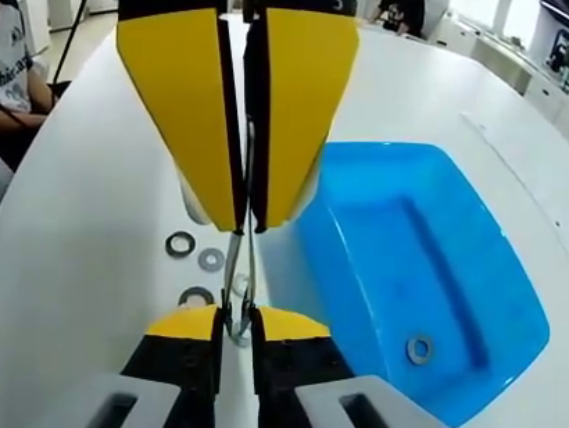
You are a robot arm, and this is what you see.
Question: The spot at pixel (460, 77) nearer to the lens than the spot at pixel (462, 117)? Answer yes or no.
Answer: no

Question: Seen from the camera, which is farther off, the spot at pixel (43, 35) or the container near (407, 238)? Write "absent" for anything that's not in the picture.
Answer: spot at pixel (43, 35)

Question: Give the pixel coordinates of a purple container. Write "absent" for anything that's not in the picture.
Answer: absent

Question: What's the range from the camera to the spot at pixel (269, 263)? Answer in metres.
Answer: 0.176

